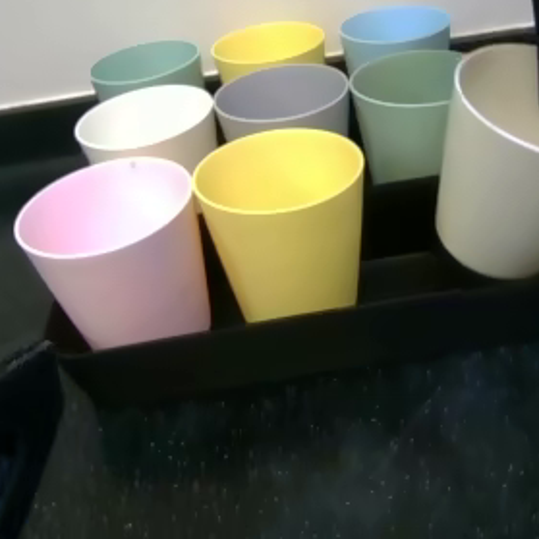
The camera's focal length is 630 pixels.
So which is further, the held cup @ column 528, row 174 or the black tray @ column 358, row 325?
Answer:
the black tray
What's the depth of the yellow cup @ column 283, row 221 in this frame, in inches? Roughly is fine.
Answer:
10in
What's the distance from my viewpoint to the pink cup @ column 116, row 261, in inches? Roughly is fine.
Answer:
10in
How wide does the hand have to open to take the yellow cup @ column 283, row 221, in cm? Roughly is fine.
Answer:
7cm
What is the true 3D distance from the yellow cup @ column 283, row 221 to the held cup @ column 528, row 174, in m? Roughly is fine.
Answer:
0.10m
